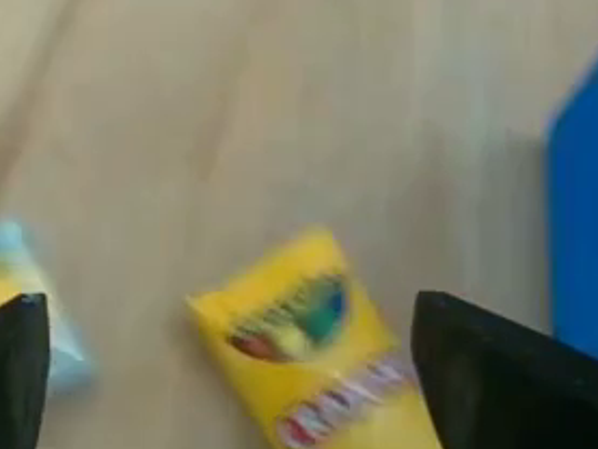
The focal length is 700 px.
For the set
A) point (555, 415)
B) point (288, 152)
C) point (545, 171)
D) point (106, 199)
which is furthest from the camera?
point (545, 171)

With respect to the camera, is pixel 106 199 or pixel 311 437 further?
pixel 106 199

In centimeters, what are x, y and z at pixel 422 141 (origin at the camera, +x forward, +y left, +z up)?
(20.1, -3.3, 2.3)

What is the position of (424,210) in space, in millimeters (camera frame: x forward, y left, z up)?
(191, -32, 4)

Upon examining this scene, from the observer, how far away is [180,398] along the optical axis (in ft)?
0.486

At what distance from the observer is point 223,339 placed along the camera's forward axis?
0.142m

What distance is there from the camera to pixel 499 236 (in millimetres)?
196

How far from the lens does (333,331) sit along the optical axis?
0.144 meters

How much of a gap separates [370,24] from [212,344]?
0.116m

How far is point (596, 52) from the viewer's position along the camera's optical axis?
9.46 inches

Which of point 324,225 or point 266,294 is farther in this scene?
point 324,225

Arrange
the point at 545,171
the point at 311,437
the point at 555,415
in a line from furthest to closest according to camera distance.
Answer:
1. the point at 545,171
2. the point at 311,437
3. the point at 555,415

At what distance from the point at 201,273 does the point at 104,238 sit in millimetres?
24

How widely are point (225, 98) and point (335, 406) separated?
0.087 m

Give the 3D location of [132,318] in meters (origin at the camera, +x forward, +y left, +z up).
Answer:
(0.151, 0.037, -0.021)

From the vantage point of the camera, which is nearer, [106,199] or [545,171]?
[106,199]

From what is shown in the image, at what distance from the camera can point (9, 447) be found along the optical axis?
83 mm

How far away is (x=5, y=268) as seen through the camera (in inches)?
5.18

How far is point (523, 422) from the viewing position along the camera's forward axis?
0.086 m

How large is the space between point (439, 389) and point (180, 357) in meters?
0.066

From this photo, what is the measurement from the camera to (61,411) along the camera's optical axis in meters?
0.138

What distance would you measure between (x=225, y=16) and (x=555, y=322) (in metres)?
0.119

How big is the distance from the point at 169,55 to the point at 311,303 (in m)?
0.082
